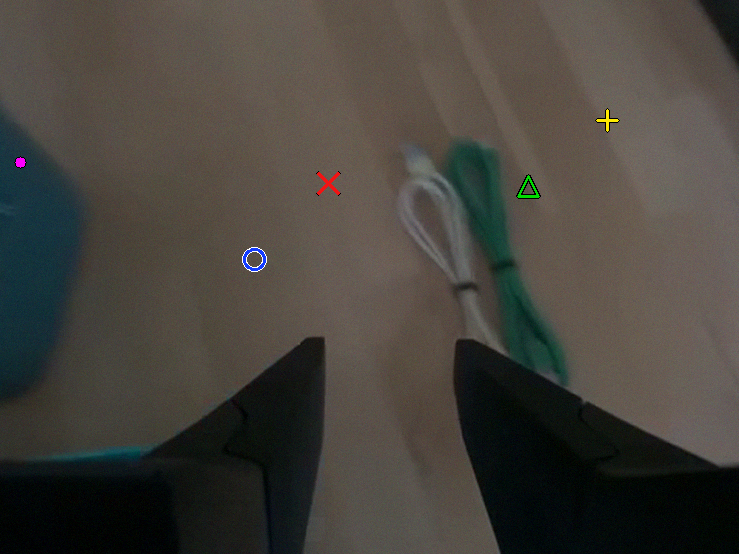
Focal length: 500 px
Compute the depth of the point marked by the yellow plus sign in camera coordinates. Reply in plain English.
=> Depth: 32.2 centimeters.
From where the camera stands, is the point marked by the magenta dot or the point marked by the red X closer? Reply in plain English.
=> The point marked by the magenta dot, I think.
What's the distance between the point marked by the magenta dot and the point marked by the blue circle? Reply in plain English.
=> Approximately 13.1 centimeters.
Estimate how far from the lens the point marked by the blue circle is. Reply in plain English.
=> Its depth is about 30.5 centimeters.
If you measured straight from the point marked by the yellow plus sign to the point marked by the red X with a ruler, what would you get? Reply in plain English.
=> It's about 18.1 centimeters.
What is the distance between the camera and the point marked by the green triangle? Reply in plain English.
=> About 31.3 centimeters from the camera.
